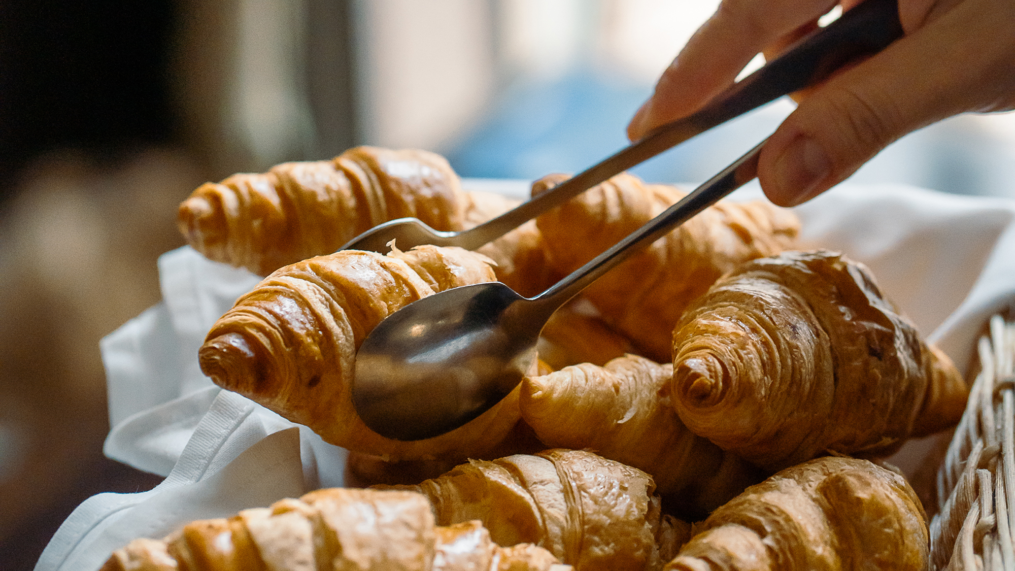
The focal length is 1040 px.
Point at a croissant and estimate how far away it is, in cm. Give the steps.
Position in the image: (348, 210)
Edges: (180, 207), (534, 223)
Size in the image = sqrt((534 - 180)^2 + (223 - 207)^2) = 354 px
Physical size: about 10.5 cm
Distance from the camera = focal length * physical size / size in the image = 1040 * 10.5 / 354 = 30.8 cm
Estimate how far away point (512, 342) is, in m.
0.248
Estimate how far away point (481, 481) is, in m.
0.224
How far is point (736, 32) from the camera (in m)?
0.321
